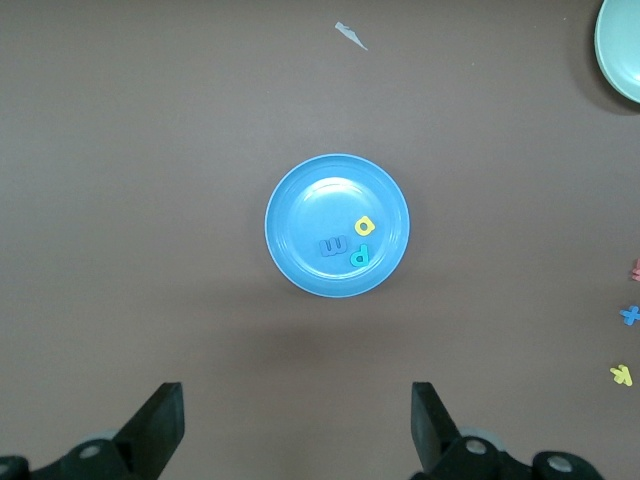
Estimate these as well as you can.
Query: Determine whether the blue plate is narrower than 45 centimeters. Write 1 for yes and 0 for no.
Result: 1
Query: distance camera the blue plate
Tell me briefly.
Result: Approximately 54.1 centimeters.
